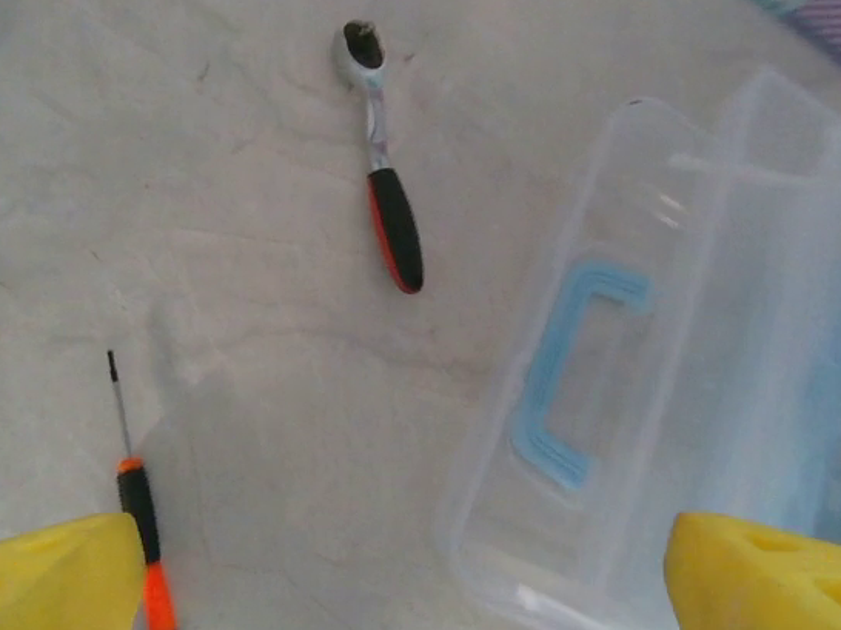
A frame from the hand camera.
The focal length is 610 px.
the black-orange screwdriver seen at column 159, row 601 horizontal side vs hand: Left
gripper tip distance to the red-black ratchet seen at column 382, row 162: 0.26 m
the blue handle seen at column 549, row 362 offset from gripper (L/R): 0.09 m right
gripper advance to level with the black-orange screwdriver seen at column 159, row 601: 0.11 m
fingertip-to-lid seen at column 639, row 393 lateral offset: 0.14 m right
gripper advance to level with the lid seen at column 639, row 393: 0.24 m
